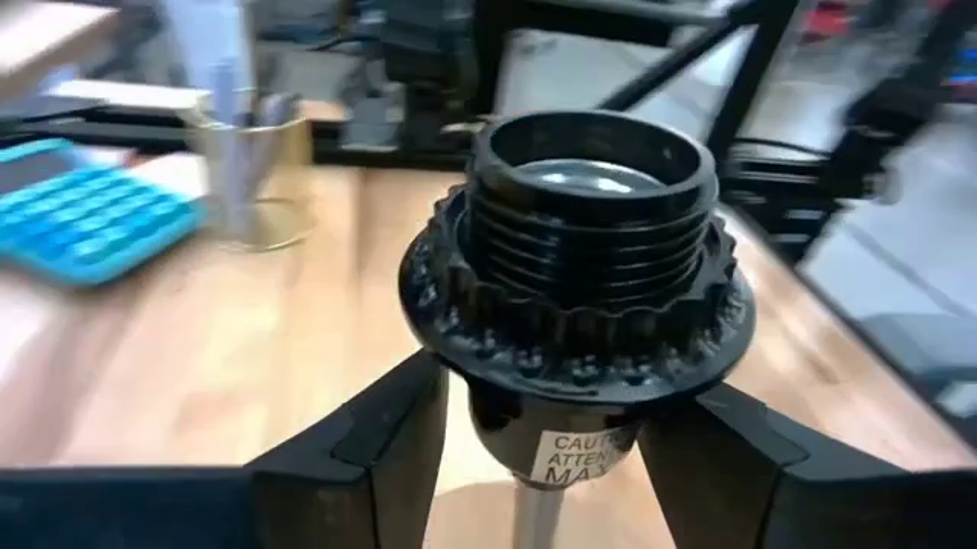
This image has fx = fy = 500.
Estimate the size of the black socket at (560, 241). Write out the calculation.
Actual size ≈ 4.9 cm
Opposite edges: (491, 128), (659, 401)
Size in pixels = √((659 − 491)² + (401 − 128)²) = 321 px
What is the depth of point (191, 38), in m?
1.962
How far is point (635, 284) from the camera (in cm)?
6.9
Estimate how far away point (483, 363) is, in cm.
7.1
